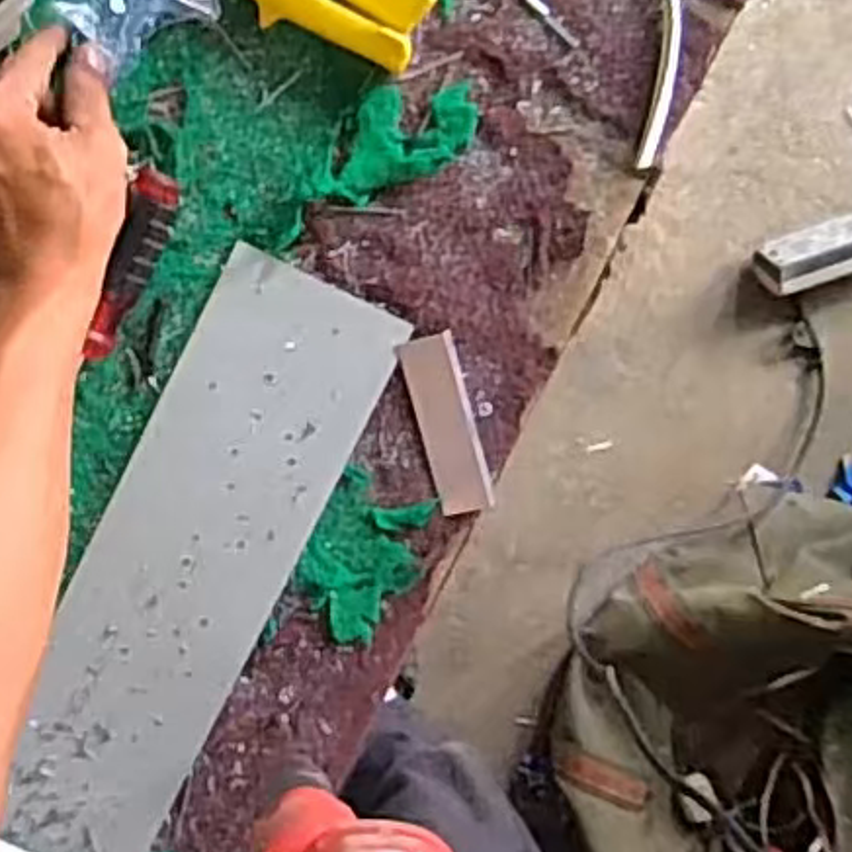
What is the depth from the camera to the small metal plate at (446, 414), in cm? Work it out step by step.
Opposite edges: (422, 336), (473, 516)
Physical size parallel to the image plane: about 9.8 cm
Apparent size = sqrt((473 - 422)^2 + (516 - 336)^2) = 187 px
Focal length: about 1120 px
Distance from the camera = focal length * physical size / apparent size = 1120 * 9.8 / 187 = 58.7 cm
